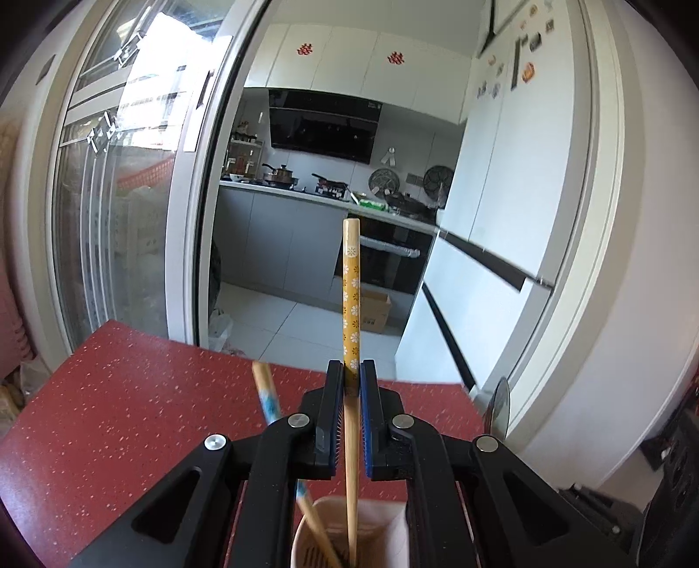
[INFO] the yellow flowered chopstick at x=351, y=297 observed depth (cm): 12
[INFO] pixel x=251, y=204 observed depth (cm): 169
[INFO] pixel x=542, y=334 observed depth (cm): 46
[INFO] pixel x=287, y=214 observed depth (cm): 171
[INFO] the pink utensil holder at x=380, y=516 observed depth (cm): 14
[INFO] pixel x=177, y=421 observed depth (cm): 27
